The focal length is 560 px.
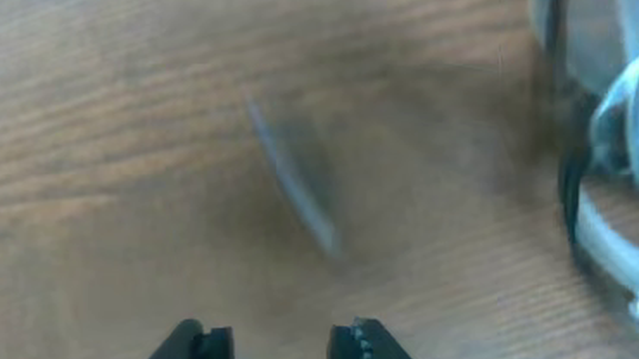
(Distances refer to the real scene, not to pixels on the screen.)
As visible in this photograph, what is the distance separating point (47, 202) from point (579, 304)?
0.886 ft

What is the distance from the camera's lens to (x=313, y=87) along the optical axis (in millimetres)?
304

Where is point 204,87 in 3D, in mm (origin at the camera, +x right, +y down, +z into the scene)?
(-65, -52, 312)

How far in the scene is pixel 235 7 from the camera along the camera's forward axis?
327mm

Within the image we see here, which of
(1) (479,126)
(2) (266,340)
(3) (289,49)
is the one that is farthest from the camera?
(3) (289,49)

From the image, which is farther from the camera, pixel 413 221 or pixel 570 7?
pixel 570 7

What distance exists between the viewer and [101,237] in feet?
0.950

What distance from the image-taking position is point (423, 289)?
264mm

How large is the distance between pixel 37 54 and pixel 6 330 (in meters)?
0.165

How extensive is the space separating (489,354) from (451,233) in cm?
5.5

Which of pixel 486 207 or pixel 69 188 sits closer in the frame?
pixel 486 207

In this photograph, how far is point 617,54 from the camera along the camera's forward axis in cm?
29.0

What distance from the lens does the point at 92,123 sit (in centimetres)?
31.2

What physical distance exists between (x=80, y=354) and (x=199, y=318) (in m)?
0.062

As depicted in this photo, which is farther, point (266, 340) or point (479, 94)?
point (479, 94)

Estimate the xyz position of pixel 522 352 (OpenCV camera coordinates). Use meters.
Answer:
(0.087, 0.075, 0.252)

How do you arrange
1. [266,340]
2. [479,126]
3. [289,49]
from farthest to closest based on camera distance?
[289,49], [479,126], [266,340]

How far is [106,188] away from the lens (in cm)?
29.8

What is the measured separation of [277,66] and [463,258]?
0.141 meters

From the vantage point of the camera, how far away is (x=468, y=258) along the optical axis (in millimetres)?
267

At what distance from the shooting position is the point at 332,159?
290 millimetres

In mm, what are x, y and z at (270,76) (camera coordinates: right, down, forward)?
(-28, -57, 309)

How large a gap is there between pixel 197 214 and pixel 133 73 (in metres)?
0.098
